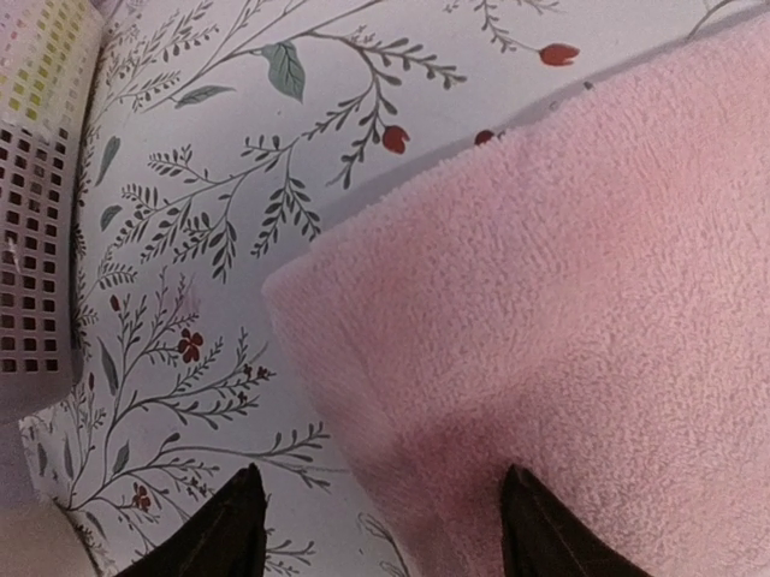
(1) What direction, left or right, puts the gripper in line with the pink towel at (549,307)?
Solution: right
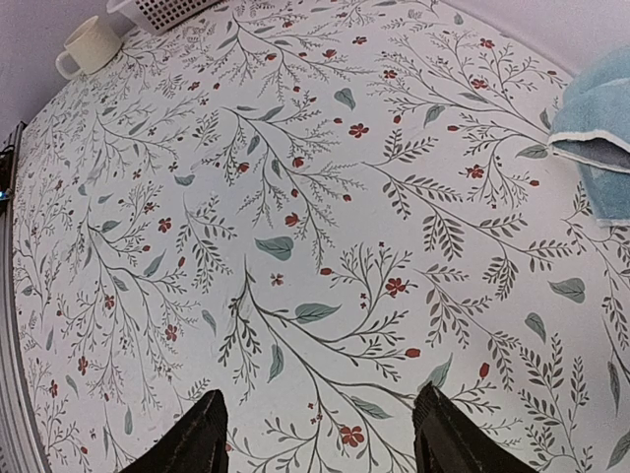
(2) What direction, left or right, puts the gripper in line with the light blue towel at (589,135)?
Solution: right
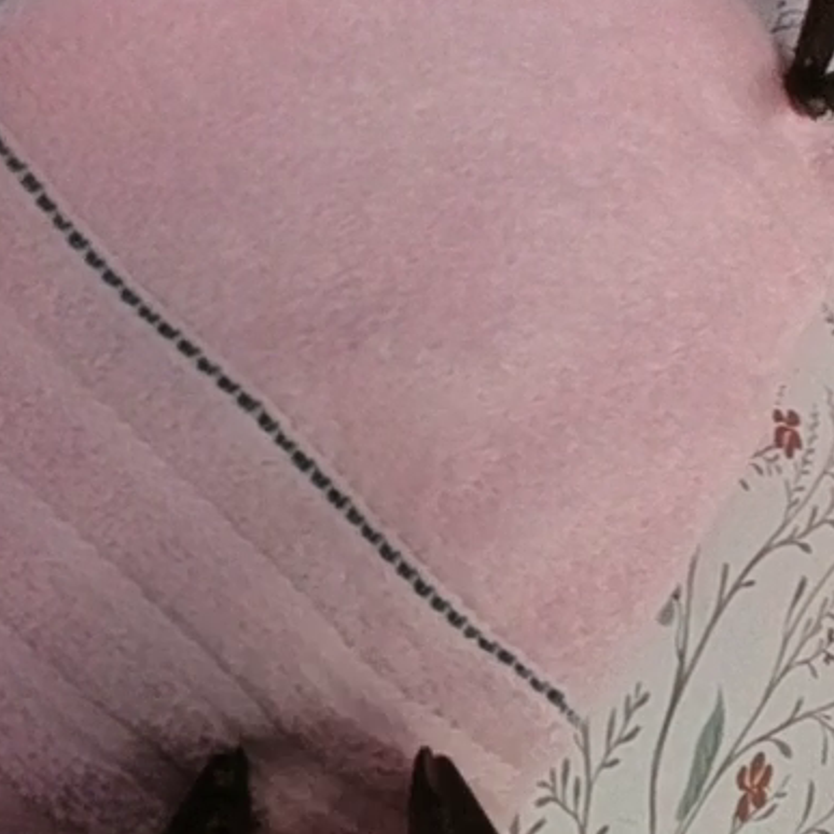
(3) What direction, left or right, puts the gripper in line with the pink towel at (259,352)?
Solution: left
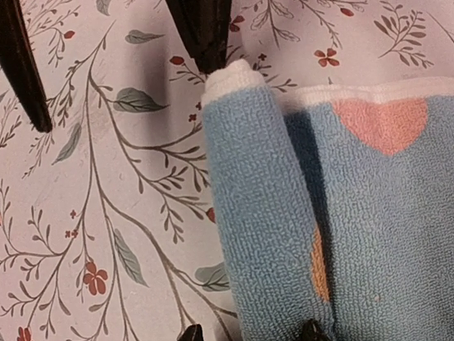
(4) What direction, left or right, puts the gripper in line with the towel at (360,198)?
Solution: right
